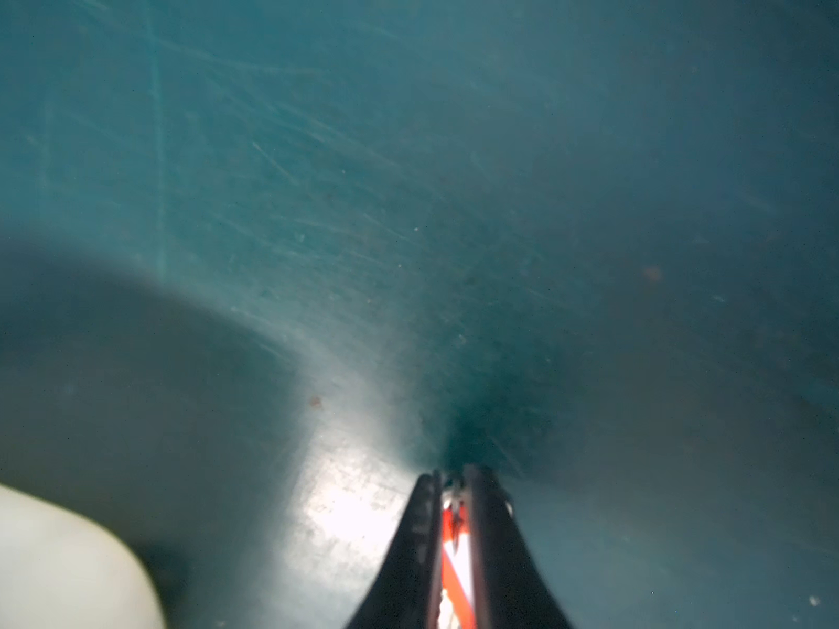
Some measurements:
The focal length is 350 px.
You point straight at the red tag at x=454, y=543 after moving 0.2 cm left and 0.5 cm down.
